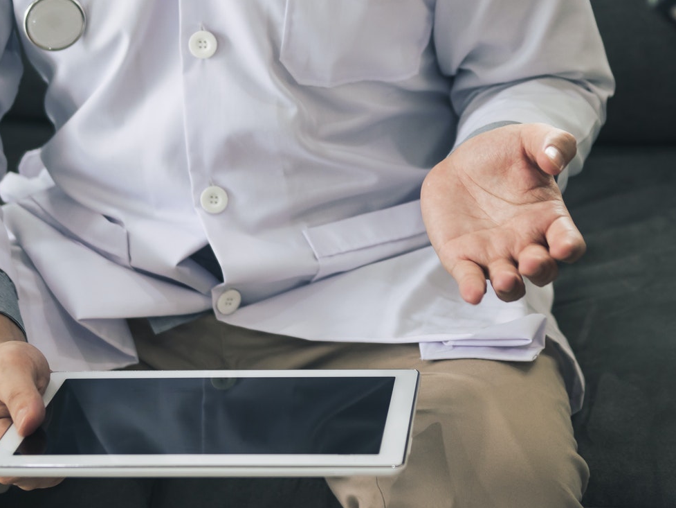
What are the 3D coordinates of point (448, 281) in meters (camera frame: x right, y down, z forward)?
(0.11, 0.03, 1.17)

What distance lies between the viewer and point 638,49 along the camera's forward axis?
5.22ft

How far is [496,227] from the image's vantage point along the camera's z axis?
1045 mm

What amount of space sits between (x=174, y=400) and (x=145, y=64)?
37cm

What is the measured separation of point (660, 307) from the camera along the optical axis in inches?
51.3

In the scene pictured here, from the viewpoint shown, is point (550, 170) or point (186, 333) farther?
point (186, 333)

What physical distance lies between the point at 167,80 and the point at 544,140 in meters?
0.41

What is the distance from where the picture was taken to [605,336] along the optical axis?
1.27m

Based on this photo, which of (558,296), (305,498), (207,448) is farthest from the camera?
(558,296)

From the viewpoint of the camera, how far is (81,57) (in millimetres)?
1200

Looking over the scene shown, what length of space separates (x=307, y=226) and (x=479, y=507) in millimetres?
364

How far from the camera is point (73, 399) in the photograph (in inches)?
40.7

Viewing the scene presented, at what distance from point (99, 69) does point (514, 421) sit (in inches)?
22.1

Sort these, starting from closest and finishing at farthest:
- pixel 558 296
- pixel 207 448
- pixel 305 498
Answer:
pixel 207 448 → pixel 305 498 → pixel 558 296

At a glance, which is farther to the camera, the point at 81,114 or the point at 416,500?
the point at 81,114

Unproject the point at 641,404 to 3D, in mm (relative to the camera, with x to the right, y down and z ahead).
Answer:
(304, 150, 1154)

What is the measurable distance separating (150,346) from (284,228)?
0.61 ft

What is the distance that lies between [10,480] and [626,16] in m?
1.04

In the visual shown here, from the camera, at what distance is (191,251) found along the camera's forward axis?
3.95ft

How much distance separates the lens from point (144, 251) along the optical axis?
1225mm

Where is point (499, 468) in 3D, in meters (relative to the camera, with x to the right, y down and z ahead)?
(0.14, 0.18, 1.00)

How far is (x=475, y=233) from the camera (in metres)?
1.05
